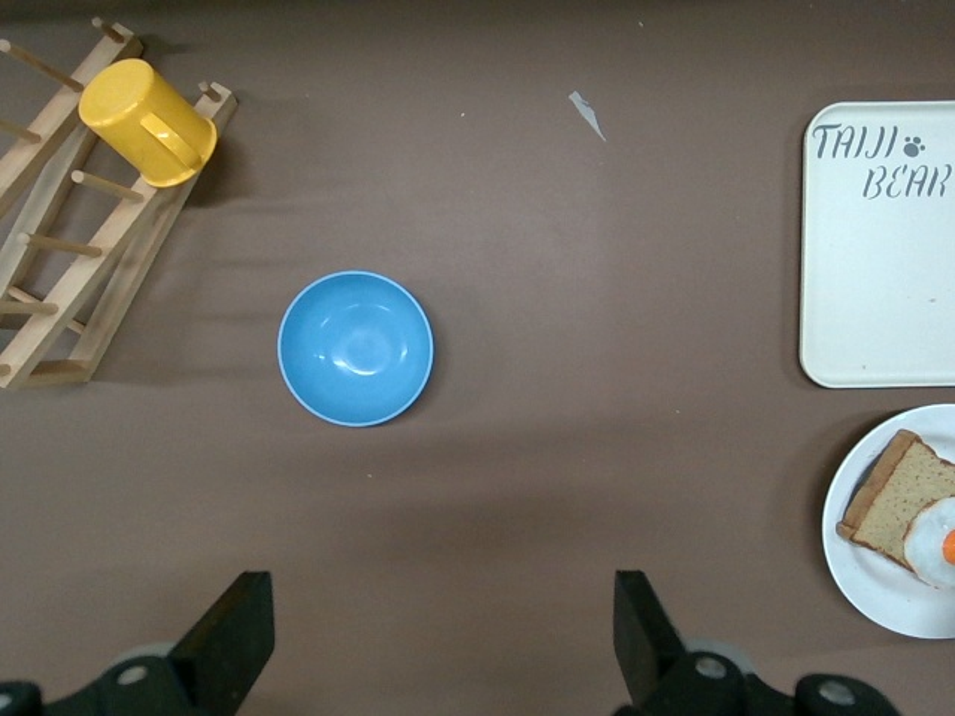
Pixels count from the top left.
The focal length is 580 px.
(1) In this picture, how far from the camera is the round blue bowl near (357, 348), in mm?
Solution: 536 millimeters
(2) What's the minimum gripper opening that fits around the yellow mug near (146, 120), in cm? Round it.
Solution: 6 centimeters
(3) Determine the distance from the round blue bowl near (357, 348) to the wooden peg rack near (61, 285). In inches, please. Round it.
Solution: 10 inches
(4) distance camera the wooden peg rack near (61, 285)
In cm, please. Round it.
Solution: 47 centimeters
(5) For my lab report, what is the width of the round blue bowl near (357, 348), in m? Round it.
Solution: 0.14 meters
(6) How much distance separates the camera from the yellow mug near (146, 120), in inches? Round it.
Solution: 17 inches
